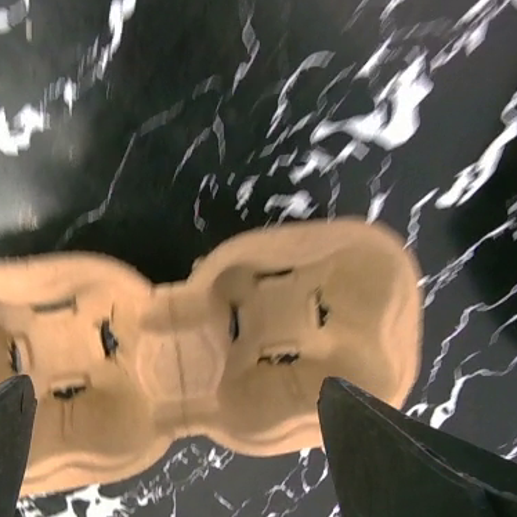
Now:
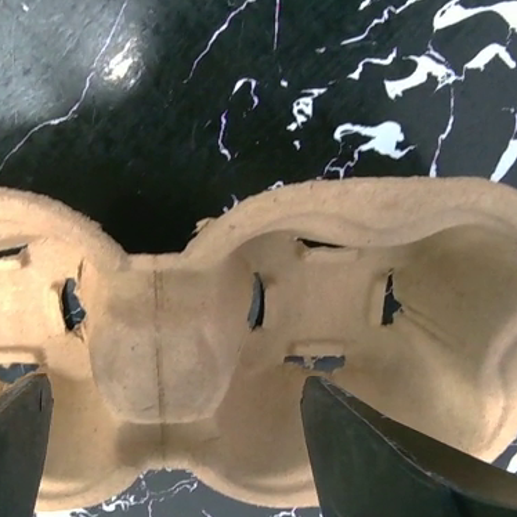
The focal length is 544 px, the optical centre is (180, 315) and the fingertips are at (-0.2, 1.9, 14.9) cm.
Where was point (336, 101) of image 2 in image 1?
[264, 186]
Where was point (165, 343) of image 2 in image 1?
[181, 340]
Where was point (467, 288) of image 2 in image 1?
[362, 290]
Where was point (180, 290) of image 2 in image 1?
[186, 306]
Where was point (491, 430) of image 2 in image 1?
[397, 381]
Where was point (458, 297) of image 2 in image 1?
[358, 298]
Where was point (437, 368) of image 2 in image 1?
[358, 347]
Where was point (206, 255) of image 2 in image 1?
[201, 281]
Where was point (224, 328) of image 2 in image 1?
[217, 328]
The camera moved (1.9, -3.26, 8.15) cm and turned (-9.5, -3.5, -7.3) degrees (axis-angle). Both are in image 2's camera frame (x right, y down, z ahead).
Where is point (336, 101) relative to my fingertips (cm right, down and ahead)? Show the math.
In image 1: (264, 186)
Lens distortion: small
With the camera's turn undone = (264, 186) rotated by (9.5, 3.5, 7.3) degrees = (327, 99)
Parallax in x = 327 - 336 = -9 px, too small to triangulate
Depth ≈ 15.5 cm
Right of the camera = (x - centre x) · depth / focal length = (336 - 180) · 15.5 / 544 = 4.4 cm
Down from the camera = (y - centre y) · depth / focal length = (101 - 315) · 15.5 / 544 = -6.1 cm
Offset = (right, down, depth) - fingertips = (4.4, -6.1, 15.5) - (-0.2, 1.9, 14.9) = (4.6, -8.0, 0.6) cm
Between the fingers? no
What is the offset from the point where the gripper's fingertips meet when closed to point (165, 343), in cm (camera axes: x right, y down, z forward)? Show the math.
In image 1: (181, 340)
Lens distortion: small
With the camera's turn undone = (181, 340) rotated by (9.5, 3.5, 7.3) degrees = (217, 252)
Parallax in y = 252 - 343 = -91 px
Pixels from centre = 252 - 315 = -63 px
Depth = (focal length · move down - pixels from centre · move ahead) / parallax = (544 · (-3.26) - (-63) · 8.15) / (-91) = (-1773.44 - (-513.45)) / (-91) = -1259.99 / (-91) = 13.8 cm
Right of the camera = (x - centre x) · depth / focal length = (165 - 180) · 13.8 / 544 = -0.4 cm
Down from the camera = (y - centre y) · depth / focal length = (343 - 315) · 13.8 / 544 = 0.7 cm
Offset = (right, down, depth) - fingertips = (-0.4, 0.7, 13.8) - (-0.2, 1.9, 14.9) = (-0.2, -1.2, -1.1) cm
Between the fingers? maybe
